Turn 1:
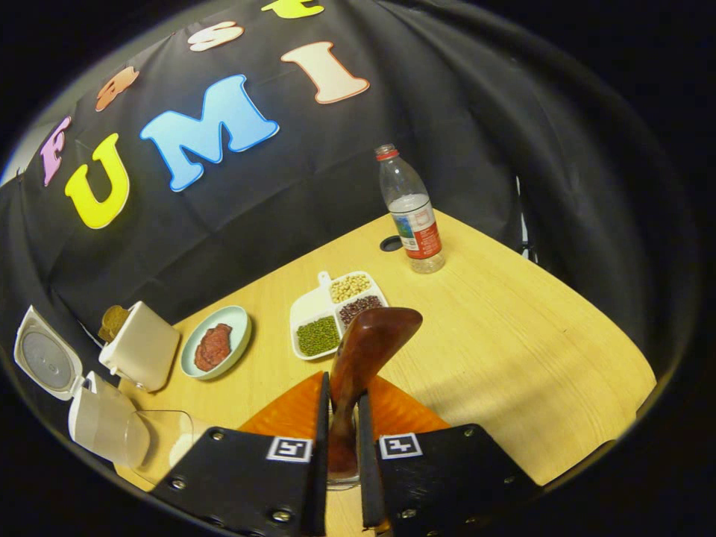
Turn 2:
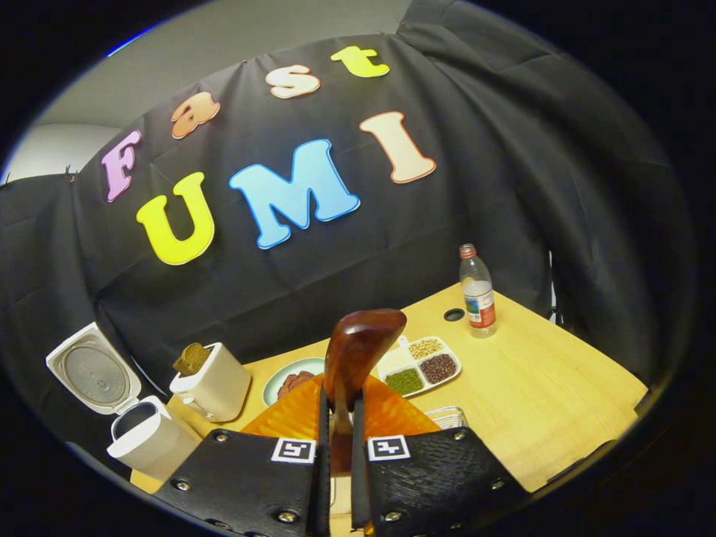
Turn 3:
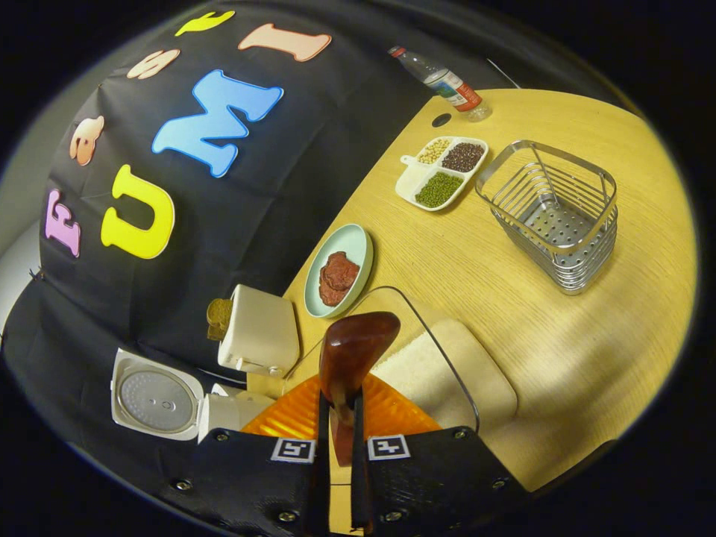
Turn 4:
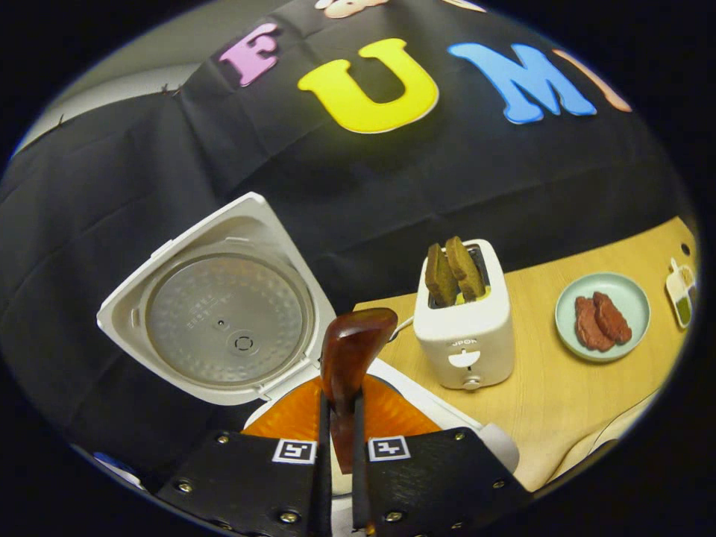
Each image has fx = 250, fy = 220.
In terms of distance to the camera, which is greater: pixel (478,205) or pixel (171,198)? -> pixel (171,198)
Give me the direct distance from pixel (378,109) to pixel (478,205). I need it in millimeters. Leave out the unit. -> 370
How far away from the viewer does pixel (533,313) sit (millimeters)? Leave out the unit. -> 380
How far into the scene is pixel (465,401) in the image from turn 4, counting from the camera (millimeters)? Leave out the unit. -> 306
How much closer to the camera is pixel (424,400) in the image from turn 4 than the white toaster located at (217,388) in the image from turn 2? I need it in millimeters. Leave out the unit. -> 256
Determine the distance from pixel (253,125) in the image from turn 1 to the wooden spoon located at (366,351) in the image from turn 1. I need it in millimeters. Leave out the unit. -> 703
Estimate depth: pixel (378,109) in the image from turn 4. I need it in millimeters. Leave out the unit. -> 467
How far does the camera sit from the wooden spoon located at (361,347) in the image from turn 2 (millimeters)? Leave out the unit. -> 87
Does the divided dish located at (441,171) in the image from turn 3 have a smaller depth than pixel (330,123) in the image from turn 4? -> Yep.
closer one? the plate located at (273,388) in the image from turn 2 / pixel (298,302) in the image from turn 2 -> plate located at (273,388) in the image from turn 2
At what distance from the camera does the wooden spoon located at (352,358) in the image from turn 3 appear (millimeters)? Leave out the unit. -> 87
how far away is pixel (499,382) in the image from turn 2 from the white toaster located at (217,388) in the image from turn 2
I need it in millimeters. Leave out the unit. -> 621
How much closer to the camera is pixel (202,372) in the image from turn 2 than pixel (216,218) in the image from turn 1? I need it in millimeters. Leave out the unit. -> 170
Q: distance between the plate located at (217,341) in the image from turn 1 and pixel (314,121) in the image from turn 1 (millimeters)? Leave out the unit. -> 675
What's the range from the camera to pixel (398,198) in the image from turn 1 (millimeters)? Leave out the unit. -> 314
